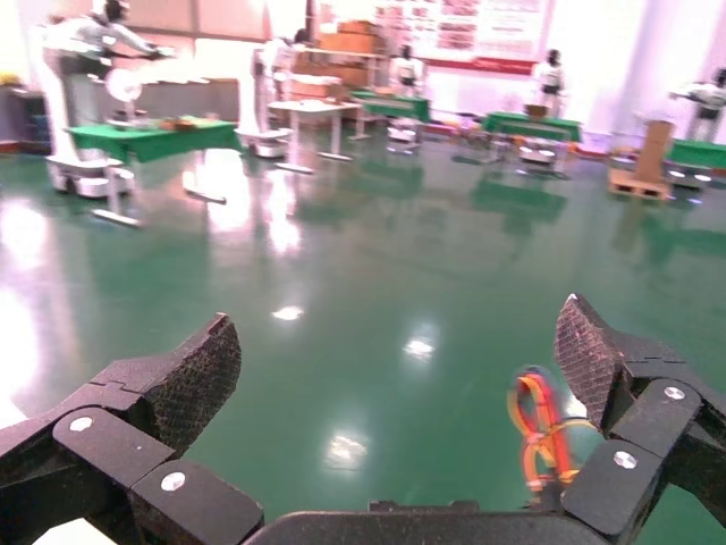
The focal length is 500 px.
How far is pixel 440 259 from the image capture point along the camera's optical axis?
3.018 metres

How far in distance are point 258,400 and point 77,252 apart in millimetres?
1704

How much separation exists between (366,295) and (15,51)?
4090mm

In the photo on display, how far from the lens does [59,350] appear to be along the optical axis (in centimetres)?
200.5

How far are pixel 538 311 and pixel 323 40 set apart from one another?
15.622 feet

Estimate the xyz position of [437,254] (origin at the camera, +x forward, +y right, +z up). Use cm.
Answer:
(308.3, 46.1, 10.8)

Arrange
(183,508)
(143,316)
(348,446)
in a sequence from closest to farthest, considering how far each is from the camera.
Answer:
(183,508)
(348,446)
(143,316)

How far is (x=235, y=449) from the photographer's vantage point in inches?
64.12

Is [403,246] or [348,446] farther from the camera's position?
[403,246]

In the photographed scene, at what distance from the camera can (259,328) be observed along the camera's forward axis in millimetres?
2279

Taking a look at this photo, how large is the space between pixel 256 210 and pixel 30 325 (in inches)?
69.71

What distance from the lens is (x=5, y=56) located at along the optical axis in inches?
168.62

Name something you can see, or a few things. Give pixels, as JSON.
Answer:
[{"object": "wires", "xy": [540, 437]}]

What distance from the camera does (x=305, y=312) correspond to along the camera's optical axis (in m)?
2.418

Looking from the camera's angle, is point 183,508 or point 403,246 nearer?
point 183,508

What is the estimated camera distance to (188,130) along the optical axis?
10.909 ft

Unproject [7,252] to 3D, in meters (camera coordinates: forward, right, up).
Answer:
(2.789, -2.026, 0.113)

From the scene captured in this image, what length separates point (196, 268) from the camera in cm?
276.2
